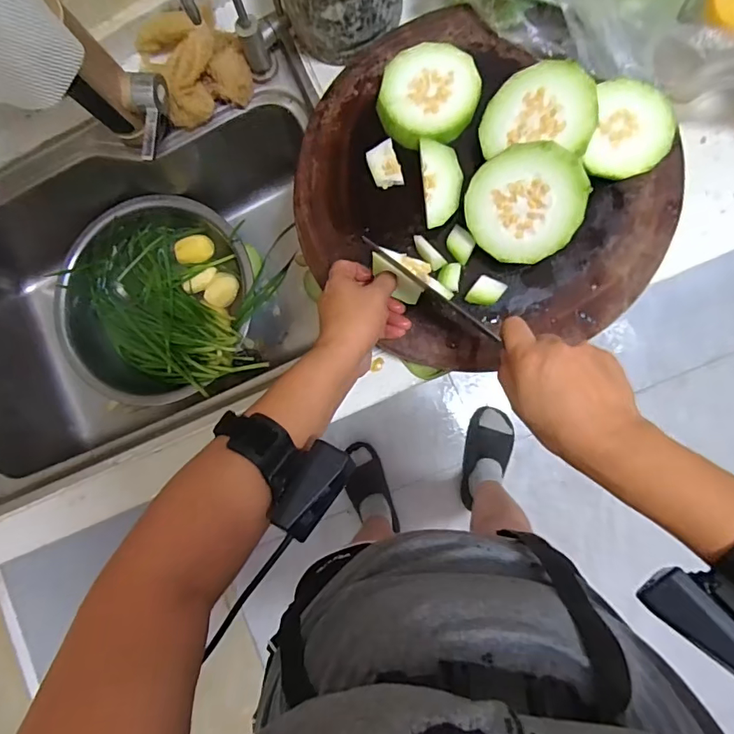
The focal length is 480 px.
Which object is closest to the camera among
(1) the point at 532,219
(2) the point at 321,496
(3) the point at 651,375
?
(2) the point at 321,496

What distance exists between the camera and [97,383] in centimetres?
74.1

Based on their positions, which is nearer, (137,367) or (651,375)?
(137,367)

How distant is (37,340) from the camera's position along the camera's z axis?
2.541 feet

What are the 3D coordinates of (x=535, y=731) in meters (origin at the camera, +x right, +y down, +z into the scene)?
(0.076, 0.168, 0.233)

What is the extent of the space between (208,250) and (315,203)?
0.310m

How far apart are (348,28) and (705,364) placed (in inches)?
50.53

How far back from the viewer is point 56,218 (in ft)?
2.692

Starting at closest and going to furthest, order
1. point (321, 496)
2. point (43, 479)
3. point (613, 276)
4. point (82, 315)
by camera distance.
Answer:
point (321, 496) < point (613, 276) < point (43, 479) < point (82, 315)

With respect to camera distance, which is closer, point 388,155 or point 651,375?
point 388,155

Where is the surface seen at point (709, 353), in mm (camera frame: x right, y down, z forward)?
(878, -35, 1349)

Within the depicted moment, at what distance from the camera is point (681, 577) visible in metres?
0.323

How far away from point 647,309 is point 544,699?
4.134ft

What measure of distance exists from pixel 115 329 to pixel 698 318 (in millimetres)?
1388

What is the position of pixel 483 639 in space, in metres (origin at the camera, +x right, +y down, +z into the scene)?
(0.070, 0.169, 0.309)

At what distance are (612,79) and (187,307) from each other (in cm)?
60.9

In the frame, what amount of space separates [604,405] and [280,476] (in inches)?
9.37

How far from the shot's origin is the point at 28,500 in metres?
0.600

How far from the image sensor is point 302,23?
0.529m

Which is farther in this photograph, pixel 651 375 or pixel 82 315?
pixel 651 375

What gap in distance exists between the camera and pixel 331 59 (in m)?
0.556

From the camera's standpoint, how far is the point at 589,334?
1.677 ft

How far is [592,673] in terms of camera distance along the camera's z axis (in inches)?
11.90
